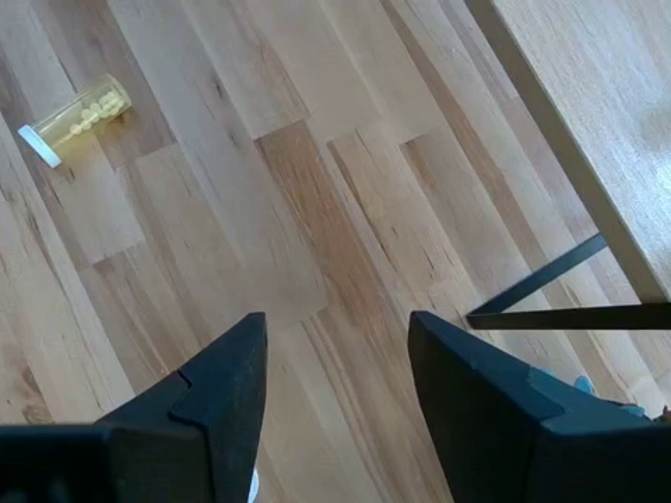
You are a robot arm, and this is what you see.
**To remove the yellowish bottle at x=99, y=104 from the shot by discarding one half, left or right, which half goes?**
Left

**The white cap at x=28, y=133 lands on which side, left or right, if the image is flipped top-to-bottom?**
Left

